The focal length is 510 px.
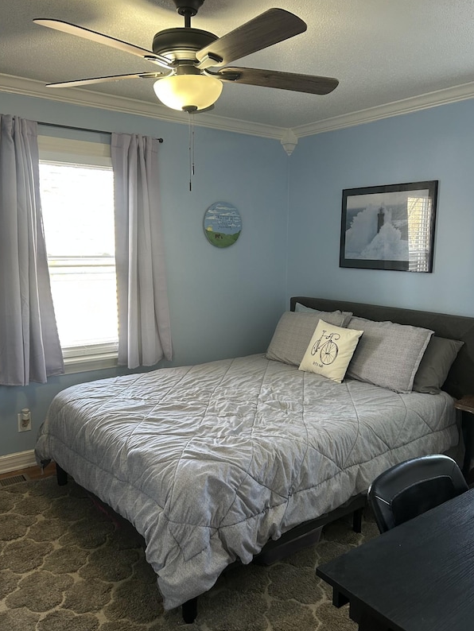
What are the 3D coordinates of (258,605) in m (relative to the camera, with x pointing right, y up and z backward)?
(0.09, -1.23, -2.17)

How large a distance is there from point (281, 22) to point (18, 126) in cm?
218

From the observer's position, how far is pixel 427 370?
3.23 metres

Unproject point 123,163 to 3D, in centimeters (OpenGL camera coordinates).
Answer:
(-79, 106, -359)

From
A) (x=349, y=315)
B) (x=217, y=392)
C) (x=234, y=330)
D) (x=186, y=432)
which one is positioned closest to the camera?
(x=186, y=432)

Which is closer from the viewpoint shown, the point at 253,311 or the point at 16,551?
the point at 16,551

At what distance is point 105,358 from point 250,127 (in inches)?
86.6

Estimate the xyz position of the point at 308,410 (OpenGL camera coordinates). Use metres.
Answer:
(0.39, -0.52, -2.80)

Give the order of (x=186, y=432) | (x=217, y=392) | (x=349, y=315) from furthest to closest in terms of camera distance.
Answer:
(x=349, y=315), (x=217, y=392), (x=186, y=432)

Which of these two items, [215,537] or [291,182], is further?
[291,182]

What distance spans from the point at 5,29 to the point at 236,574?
2.77 meters

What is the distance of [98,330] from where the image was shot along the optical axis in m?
3.70

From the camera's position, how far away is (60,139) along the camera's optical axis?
11.1ft

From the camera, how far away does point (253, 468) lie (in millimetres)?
2176

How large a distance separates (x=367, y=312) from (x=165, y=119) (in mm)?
2083

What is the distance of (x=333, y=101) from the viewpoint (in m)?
3.55

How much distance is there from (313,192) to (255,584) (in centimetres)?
310

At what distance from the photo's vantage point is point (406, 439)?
9.28 feet

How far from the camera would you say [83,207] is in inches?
140

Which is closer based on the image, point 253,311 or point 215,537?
point 215,537

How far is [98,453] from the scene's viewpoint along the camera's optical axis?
2507 millimetres

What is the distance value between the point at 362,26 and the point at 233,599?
2.61 metres

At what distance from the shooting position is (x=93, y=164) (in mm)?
3528
